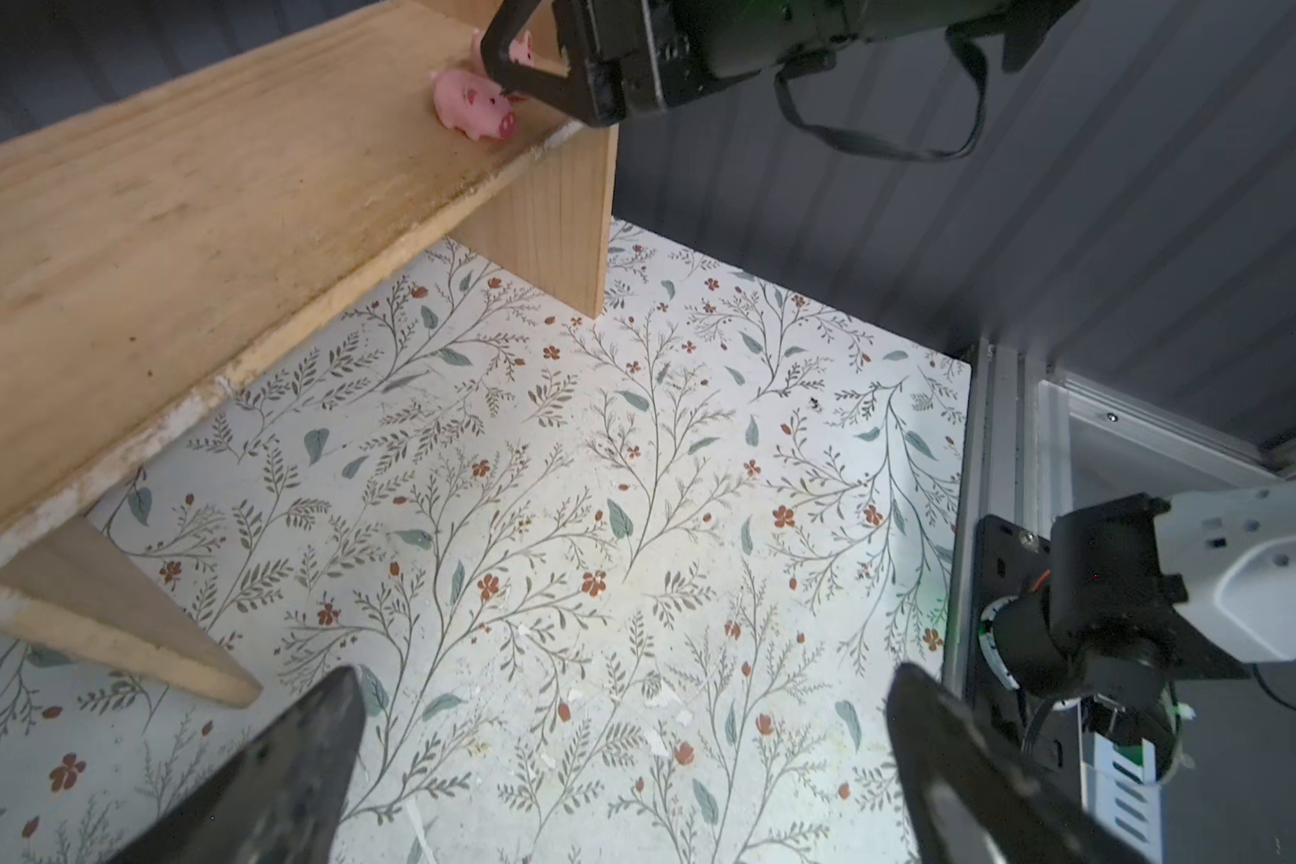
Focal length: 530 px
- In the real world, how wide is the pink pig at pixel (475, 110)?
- 1.7 inches
